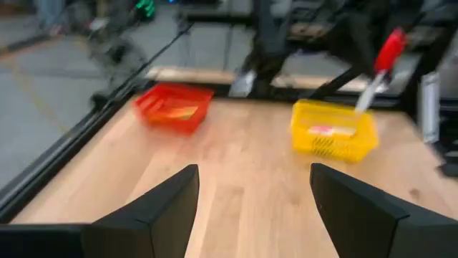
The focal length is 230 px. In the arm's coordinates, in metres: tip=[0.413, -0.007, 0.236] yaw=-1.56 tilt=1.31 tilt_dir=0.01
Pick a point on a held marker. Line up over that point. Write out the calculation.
Held marker: at (386, 53)
Going straight down, the gripper lands: below the picture
Error right in the picture: about 0.151 m
Error up in the picture: about 0.164 m
Picture right, in the arm's axes = (cos(yaw), sin(yaw)) = (cos(-1.56), sin(-1.56)) = (0.011, -1.000)
Picture up, in the arm's axes = (-sin(yaw), cos(yaw)) = (1.000, 0.011)
Move = error right * picture right + error up * picture up = 0.151 * (0.011, -1.000) + 0.164 * (1.000, 0.011) = (0.166, -0.149) m
New position = tip + move = (0.413, -0.007) + (0.166, -0.149) = (0.579, -0.156) m
Length of the move = sqrt(0.166^2 + (-0.149)^2) = 0.223 m
Already lined up (within 0.02 m)? 0.223 >= 0.02, so no
